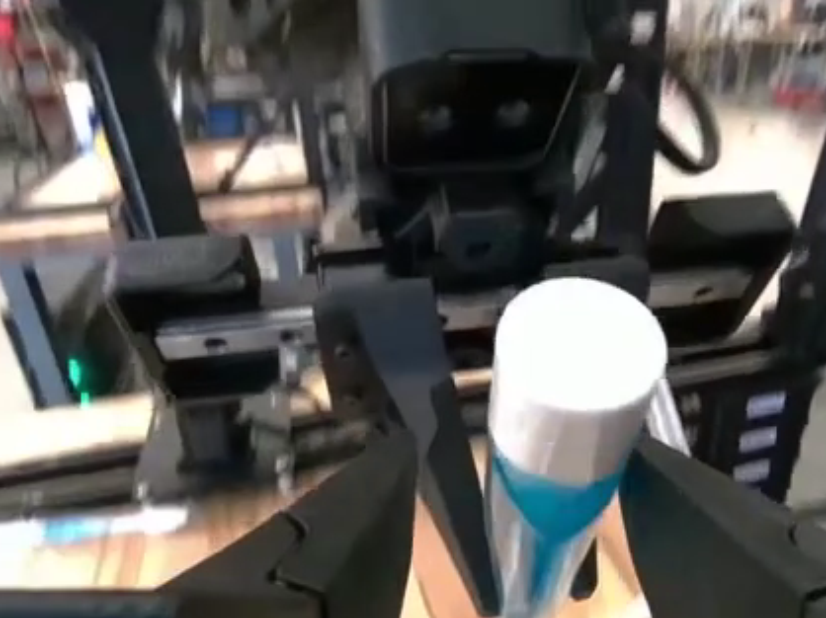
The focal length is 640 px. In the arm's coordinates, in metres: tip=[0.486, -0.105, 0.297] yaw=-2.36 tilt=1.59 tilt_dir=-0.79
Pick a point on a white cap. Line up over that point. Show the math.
White cap: at (581, 344)
Spot straight below the gripper: (525, 543)
Gap right in the picture: about 0.006 m
Gap up in the picture: about -0.019 m, ignoring height (the point only appears above the landing spot because of the viewpoint)
Picture right, in the arm's axes = (cos(yaw), sin(yaw)) = (cos(-2.36), sin(-2.36)) = (-0.710, -0.704)
Picture up, in the arm's axes = (-sin(yaw), cos(yaw)) = (0.704, -0.710)
Move = gap right * picture right + gap up * picture up = 0.006 * (-0.710, -0.704) + (-0.019) * (0.704, -0.710) = (-0.018, 0.009) m
Goal = tip + move = (0.486, -0.105) + (-0.018, 0.009) = (0.468, -0.096) m
Length of the move = sqrt((-0.018)^2 + 0.009^2) = 0.02012 m
Lined up before moving (within 0.02 m)? 0.02012 >= 0.02, so no
